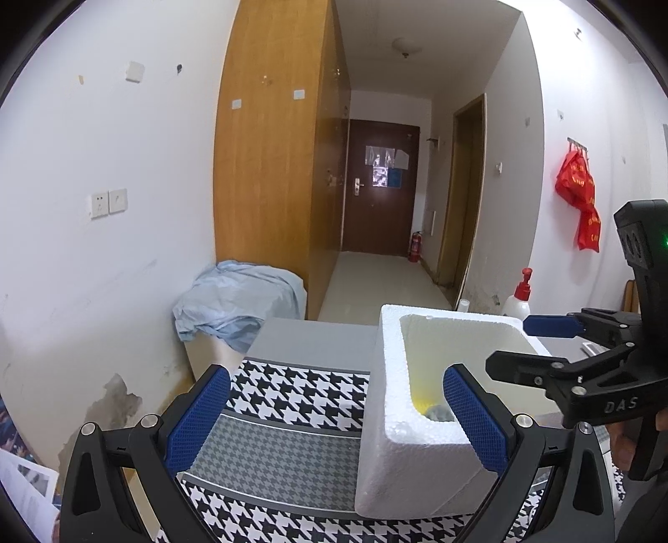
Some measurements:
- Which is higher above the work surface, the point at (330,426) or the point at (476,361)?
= point at (476,361)
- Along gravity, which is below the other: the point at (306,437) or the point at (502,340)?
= point at (306,437)
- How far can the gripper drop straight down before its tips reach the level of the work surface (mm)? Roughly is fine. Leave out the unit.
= 201
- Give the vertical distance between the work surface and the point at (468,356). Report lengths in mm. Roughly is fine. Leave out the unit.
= 121
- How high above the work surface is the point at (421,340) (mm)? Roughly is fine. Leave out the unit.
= 135
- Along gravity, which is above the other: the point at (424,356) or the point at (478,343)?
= point at (478,343)
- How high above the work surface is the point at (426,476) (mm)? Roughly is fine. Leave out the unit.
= 125
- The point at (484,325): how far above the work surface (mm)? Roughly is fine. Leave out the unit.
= 163
